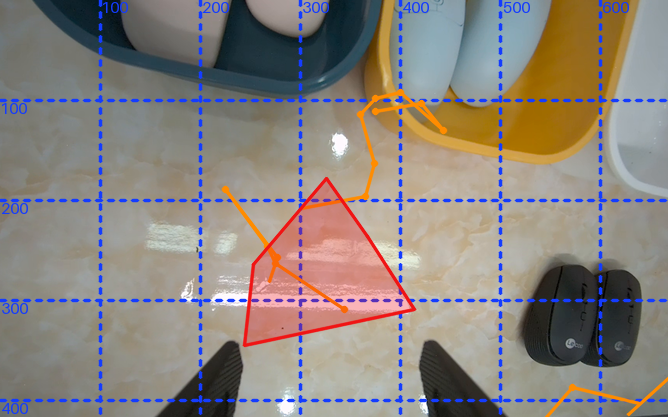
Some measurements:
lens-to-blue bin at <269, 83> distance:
130 mm
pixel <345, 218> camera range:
216 mm
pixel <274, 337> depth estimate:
218 mm
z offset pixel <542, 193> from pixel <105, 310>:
58 mm
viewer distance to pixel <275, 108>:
195 mm
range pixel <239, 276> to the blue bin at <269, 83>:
139 mm
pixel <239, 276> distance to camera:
206 mm
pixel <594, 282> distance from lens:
256 mm
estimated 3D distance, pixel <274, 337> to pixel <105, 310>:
126 mm
